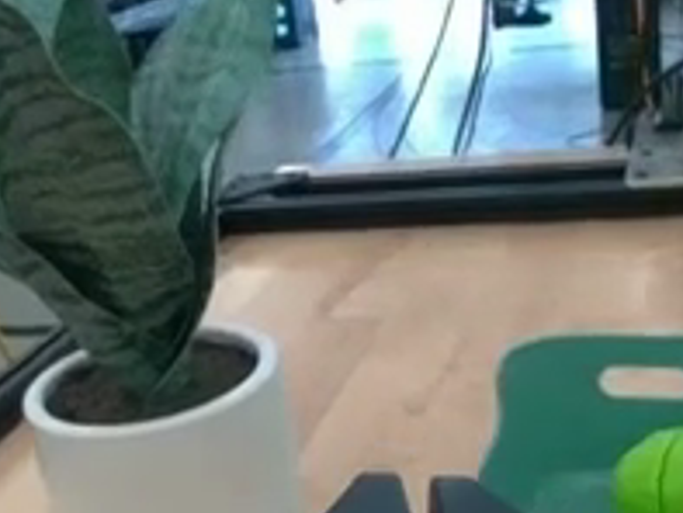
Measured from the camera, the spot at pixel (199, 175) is fifteen inches away.
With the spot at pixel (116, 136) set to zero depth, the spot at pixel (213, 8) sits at two inches.
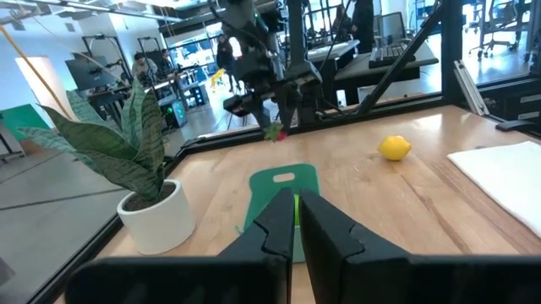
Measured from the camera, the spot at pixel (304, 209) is four inches away.
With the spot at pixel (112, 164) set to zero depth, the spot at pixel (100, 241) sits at five inches.
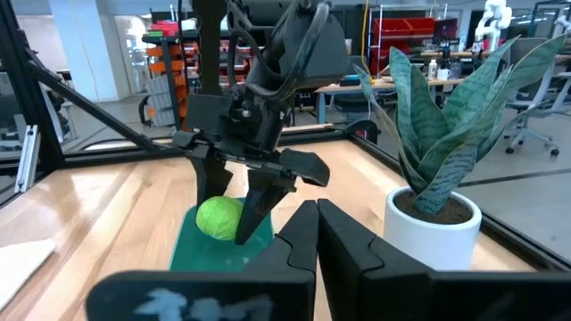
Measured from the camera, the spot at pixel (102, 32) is one hundred seventy-eight inches away.
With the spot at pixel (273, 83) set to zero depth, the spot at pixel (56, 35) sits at one hundred sixty-eight inches.
